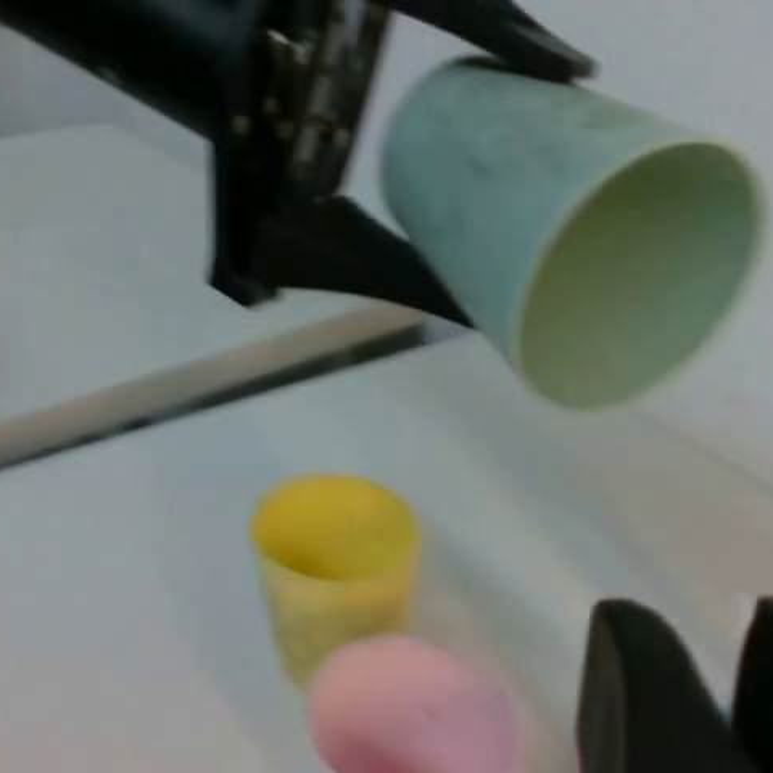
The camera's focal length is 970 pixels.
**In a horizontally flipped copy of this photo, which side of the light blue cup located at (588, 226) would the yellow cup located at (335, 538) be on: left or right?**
Right

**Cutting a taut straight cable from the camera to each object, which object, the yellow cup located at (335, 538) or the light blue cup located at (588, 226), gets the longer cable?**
The yellow cup

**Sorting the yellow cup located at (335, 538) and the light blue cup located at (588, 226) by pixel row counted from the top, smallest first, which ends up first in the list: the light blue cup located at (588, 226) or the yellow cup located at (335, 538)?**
The light blue cup

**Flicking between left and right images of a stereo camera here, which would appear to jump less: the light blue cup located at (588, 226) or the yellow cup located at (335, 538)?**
The yellow cup

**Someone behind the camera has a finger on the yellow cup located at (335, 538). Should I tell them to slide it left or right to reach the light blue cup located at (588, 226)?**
Right

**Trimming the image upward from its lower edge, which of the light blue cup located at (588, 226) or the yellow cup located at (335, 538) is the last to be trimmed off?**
The light blue cup

